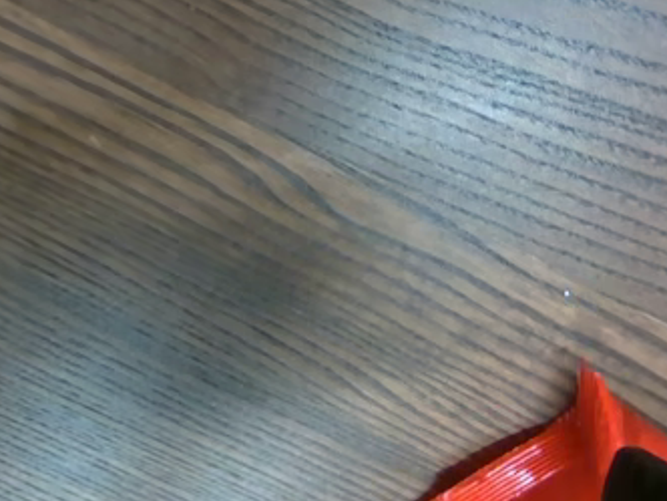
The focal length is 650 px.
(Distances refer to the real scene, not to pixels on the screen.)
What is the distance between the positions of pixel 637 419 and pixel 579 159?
87mm

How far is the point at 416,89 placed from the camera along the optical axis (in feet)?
0.621

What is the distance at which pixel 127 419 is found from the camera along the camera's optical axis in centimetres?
20.5

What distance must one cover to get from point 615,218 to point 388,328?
7.4 centimetres

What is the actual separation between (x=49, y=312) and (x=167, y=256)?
42 millimetres

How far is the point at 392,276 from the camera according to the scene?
0.662 ft

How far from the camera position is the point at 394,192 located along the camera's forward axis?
0.642 ft

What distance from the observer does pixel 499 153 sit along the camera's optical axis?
19.6cm

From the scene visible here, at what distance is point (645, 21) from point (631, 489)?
0.148 m

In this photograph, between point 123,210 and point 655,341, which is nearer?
point 123,210

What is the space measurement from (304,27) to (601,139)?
9.1cm

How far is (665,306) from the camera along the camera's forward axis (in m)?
0.213

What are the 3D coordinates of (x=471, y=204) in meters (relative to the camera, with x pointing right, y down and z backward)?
(0.039, -0.014, -0.199)

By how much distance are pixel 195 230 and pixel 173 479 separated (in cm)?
8.6

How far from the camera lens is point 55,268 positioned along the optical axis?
19.1 centimetres

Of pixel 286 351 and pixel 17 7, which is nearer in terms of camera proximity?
pixel 17 7

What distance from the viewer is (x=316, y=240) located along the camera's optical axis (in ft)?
0.646

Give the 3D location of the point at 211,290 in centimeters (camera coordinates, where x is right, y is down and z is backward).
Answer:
(-3.8, 1.2, -19.7)

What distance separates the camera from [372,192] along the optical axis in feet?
0.640

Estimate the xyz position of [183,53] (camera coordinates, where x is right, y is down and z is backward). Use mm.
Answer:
(-42, -56, -180)
